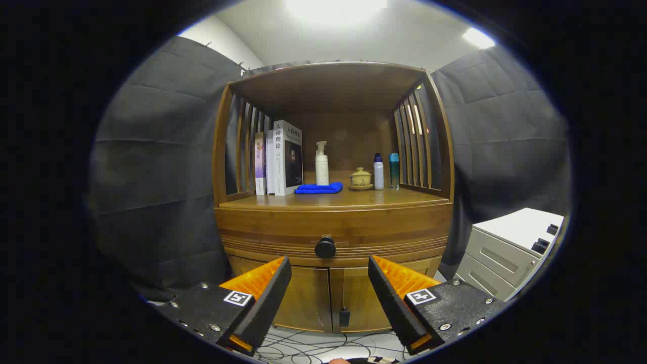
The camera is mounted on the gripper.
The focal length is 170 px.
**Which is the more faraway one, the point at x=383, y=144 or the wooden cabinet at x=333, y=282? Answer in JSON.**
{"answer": "point at x=383, y=144"}

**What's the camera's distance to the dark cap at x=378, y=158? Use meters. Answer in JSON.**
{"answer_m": 0.535}

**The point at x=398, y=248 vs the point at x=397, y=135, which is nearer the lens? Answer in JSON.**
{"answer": "point at x=398, y=248"}

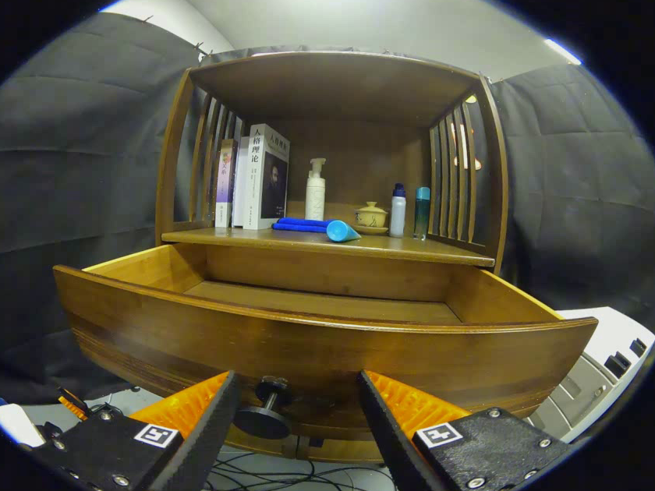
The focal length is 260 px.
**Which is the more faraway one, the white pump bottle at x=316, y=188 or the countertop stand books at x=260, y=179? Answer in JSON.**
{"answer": "white pump bottle"}

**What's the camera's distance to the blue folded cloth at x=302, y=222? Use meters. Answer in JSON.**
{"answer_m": 0.543}

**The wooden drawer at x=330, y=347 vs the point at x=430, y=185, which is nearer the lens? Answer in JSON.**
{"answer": "wooden drawer at x=330, y=347"}

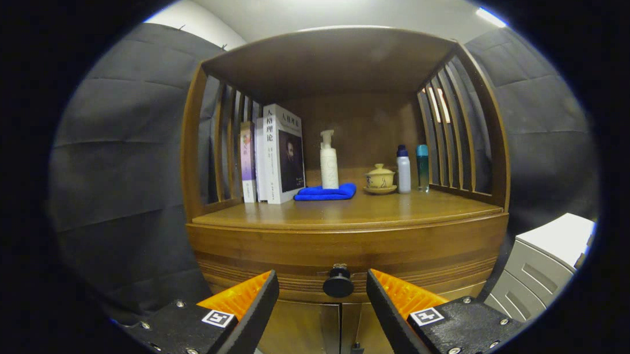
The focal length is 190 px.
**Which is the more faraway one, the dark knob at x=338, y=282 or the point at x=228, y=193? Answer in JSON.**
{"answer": "point at x=228, y=193"}

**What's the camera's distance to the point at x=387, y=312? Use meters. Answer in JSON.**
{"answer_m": 0.076}

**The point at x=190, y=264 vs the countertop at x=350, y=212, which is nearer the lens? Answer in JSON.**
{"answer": "countertop at x=350, y=212"}

